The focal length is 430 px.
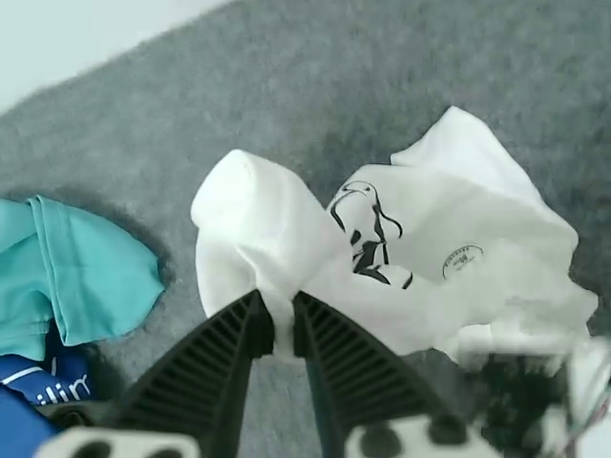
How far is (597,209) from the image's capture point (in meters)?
0.313

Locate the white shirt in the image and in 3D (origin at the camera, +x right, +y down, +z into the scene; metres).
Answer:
[421,257], at (0.076, 0.017, 0.281)

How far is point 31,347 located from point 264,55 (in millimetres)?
294

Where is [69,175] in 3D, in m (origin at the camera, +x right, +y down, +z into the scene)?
(-0.205, -0.048, 0.377)

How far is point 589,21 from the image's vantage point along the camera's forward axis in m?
0.351

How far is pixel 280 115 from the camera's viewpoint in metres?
0.366

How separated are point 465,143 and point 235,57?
21.6cm

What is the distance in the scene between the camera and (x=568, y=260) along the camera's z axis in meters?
0.272

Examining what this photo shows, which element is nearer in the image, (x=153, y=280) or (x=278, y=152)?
(x=153, y=280)

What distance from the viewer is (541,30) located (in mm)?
354

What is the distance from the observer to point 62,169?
1.245ft

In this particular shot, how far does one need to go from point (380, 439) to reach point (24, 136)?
0.435 metres

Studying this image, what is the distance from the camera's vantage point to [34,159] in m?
0.386

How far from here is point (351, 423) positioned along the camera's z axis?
82mm

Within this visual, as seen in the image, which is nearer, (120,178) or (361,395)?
(361,395)

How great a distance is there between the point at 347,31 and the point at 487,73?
12.3 cm

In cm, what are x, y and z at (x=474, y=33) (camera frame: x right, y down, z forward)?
(14.1, -16.4, 36.1)

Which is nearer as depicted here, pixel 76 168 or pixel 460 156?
pixel 460 156
